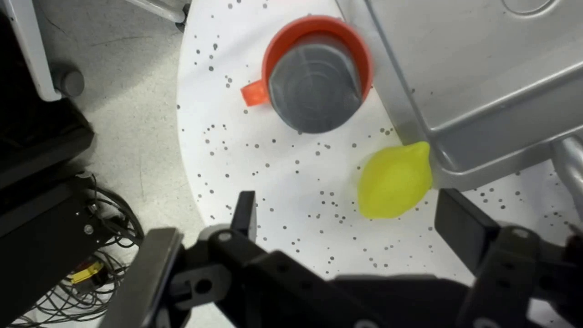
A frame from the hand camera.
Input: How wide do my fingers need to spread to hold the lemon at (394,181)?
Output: Maybe 1.8 in.
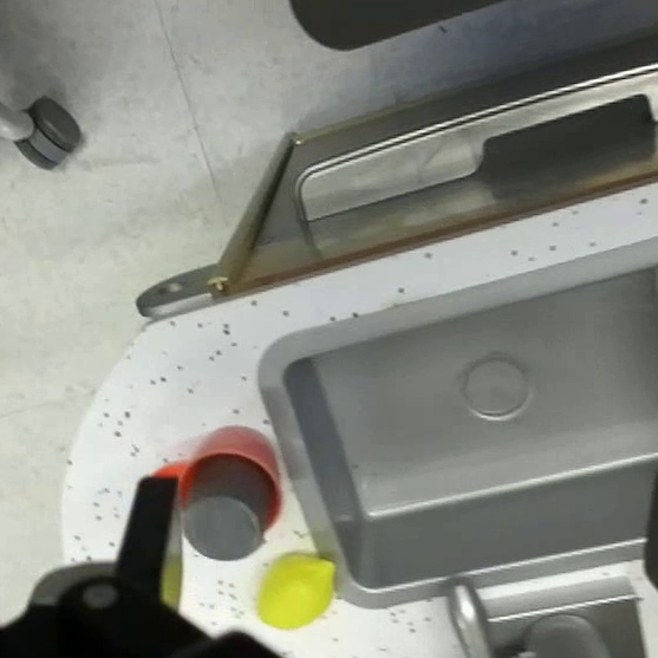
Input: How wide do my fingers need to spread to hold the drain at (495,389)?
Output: Maybe 1.6 in.
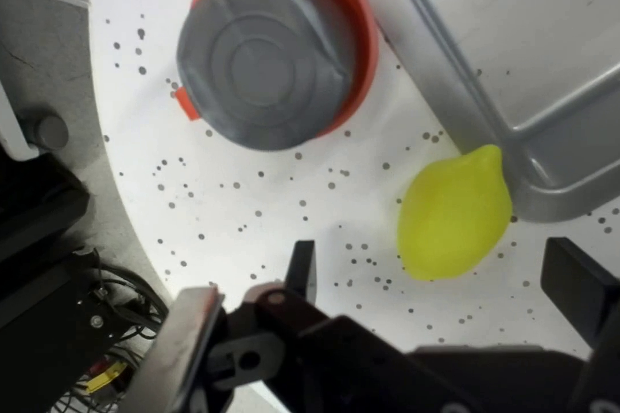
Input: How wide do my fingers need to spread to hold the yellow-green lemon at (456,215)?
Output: Maybe 1.7 in.
